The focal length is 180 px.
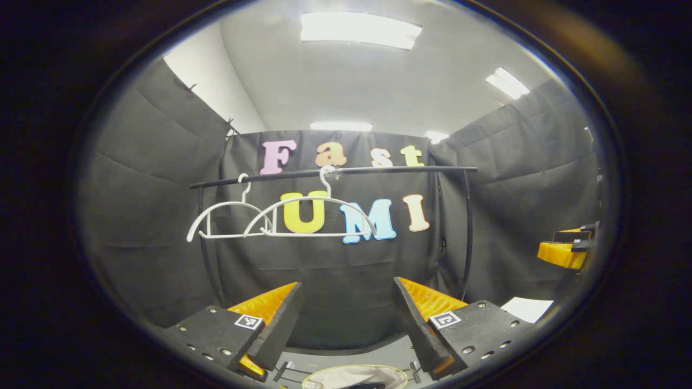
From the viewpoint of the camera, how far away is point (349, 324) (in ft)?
2.68

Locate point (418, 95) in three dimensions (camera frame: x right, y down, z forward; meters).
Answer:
(1.036, -1.621, 1.917)

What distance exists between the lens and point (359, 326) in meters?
0.81

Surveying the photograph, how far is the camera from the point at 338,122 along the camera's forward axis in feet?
9.00

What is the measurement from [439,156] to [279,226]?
145.2 cm

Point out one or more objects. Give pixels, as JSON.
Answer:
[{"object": "rail", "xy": [346, 172]}, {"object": "laundry hamper", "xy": [357, 373]}]

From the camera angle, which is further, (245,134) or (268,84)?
(268,84)

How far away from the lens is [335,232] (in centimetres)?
106.4

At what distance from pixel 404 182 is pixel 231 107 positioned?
2194mm

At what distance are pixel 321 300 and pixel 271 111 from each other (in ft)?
9.71

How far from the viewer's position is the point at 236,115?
1683 mm

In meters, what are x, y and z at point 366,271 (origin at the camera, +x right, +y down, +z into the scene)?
(0.125, 0.532, 0.967)

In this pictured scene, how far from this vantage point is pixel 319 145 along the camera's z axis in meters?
1.33

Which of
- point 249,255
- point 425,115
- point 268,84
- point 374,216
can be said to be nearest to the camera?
point 249,255

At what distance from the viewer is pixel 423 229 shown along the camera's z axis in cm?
113.1

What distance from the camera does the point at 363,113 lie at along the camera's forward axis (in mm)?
2512

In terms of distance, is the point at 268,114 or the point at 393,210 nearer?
the point at 393,210

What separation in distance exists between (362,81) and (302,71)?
802mm
